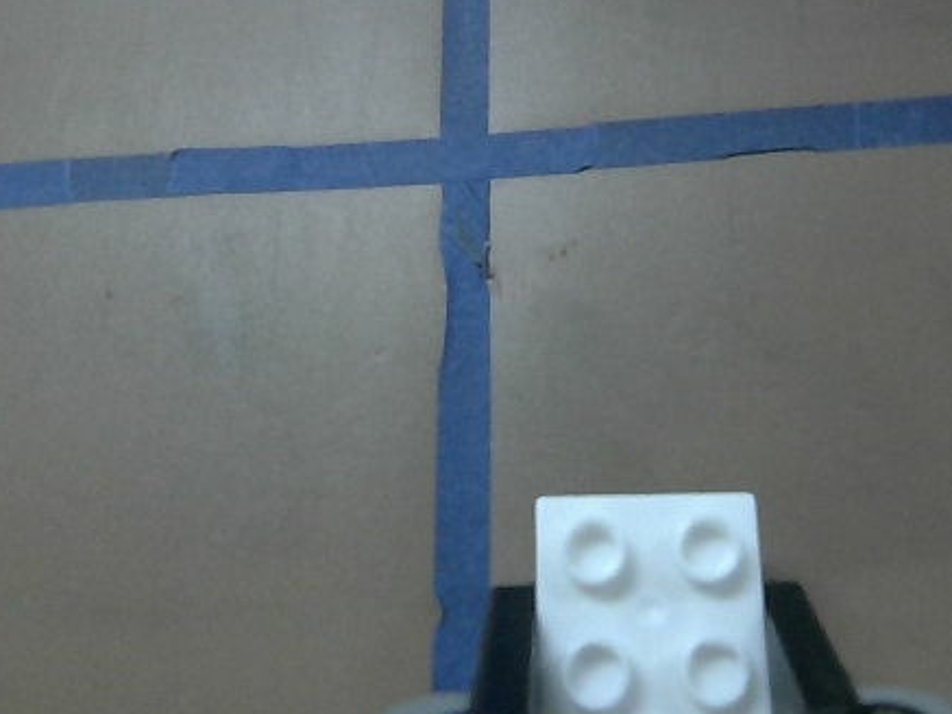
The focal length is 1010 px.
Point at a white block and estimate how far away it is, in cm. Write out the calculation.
Location: (650, 591)
Edges: (540, 616), (764, 612)
Size in the image = √((764 - 540)² + (616 - 612)²) = 224 px
Physical size ≈ 3.1 cm
Depth = focal length × physical size / size in the image = 1010 × 3.1 / 224 = 14.0 cm
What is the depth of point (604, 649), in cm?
13.8
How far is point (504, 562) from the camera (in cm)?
17.7
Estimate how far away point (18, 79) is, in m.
0.22
